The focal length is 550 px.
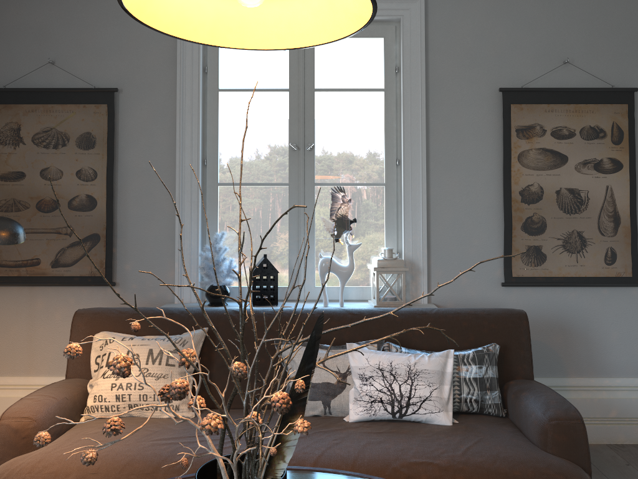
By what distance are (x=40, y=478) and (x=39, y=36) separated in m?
2.47

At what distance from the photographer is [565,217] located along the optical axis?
3107mm

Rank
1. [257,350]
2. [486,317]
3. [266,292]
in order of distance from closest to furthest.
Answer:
[257,350]
[486,317]
[266,292]

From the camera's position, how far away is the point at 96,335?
253cm

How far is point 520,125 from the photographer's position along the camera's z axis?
3097 millimetres

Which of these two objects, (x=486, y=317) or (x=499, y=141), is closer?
(x=486, y=317)

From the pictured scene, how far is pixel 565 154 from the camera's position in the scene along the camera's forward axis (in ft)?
10.2

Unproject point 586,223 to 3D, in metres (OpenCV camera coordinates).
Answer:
(1.50, -0.07, 3.11)

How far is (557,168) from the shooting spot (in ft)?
10.2

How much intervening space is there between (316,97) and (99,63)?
127 cm

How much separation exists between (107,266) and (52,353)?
0.62 m

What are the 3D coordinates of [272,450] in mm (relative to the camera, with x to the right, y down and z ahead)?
(-88, 406, 1045)

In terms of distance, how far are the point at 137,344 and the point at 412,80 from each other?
6.64ft

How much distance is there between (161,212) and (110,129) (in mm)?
553

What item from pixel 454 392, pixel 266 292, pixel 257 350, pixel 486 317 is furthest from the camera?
pixel 266 292

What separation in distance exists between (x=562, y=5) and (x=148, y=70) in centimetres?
240

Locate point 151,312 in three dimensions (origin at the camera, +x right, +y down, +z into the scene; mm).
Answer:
(-800, 367, 2642)

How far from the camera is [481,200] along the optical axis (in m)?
3.15

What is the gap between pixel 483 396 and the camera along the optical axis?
7.70 ft

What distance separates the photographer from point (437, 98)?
3.15 meters

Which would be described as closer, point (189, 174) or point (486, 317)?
point (486, 317)

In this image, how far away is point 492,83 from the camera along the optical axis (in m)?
3.14

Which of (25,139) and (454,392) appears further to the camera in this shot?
(25,139)
